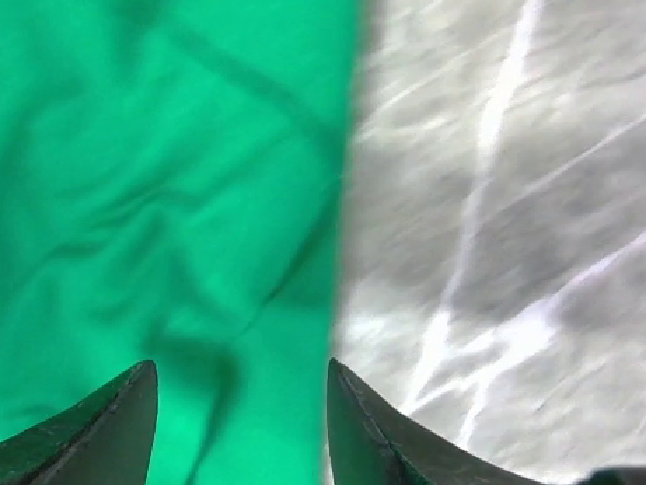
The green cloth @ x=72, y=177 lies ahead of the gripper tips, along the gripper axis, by seven centimetres.
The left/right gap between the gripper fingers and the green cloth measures six centimetres left.
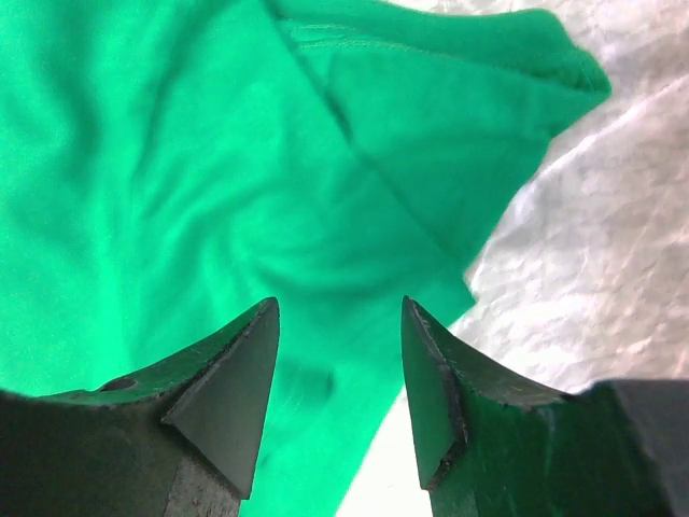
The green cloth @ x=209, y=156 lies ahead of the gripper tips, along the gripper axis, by six centimetres.
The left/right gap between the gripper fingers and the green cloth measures five centimetres left.
